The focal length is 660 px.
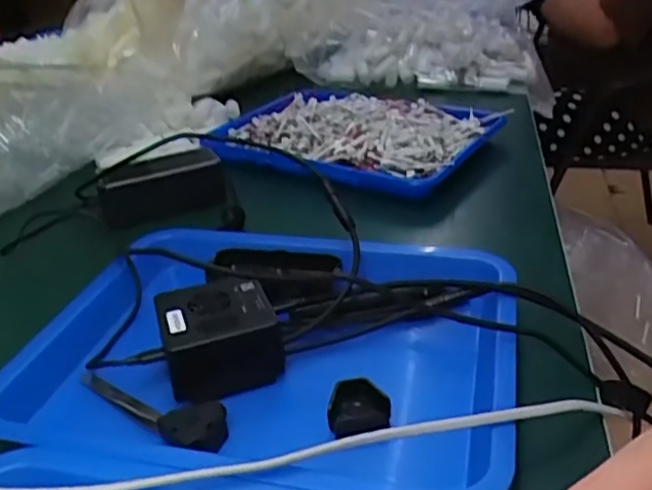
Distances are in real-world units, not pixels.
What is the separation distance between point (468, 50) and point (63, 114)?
25.58 inches

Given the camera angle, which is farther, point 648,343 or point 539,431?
point 648,343

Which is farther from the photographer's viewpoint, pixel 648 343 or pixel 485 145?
pixel 648 343

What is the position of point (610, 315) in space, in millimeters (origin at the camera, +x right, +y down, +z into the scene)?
(637, 158, 1467)

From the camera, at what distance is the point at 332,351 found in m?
0.478

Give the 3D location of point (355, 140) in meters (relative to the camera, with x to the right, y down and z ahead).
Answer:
(0.033, -0.118, 0.743)

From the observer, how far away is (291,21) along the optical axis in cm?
99.4

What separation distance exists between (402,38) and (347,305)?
627 mm

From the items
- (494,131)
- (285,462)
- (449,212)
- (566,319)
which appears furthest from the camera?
(494,131)

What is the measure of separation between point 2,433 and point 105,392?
0.260ft

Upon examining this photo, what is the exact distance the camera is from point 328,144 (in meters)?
0.746

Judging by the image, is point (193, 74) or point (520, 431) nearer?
point (520, 431)

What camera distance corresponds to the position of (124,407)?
43.1 centimetres

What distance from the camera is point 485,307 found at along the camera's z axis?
507 mm

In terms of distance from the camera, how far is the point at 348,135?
75.2cm

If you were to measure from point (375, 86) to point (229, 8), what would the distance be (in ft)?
0.812

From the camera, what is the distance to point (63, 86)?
75.3 cm

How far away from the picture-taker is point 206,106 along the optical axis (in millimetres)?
914

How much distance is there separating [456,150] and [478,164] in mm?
31

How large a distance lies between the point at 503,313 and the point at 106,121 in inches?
21.39

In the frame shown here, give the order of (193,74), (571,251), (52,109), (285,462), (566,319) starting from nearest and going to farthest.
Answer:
(285,462) < (566,319) < (52,109) < (193,74) < (571,251)

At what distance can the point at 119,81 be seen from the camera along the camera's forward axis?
0.841m

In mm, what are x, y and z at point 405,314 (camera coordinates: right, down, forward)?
(61, 53, 500)
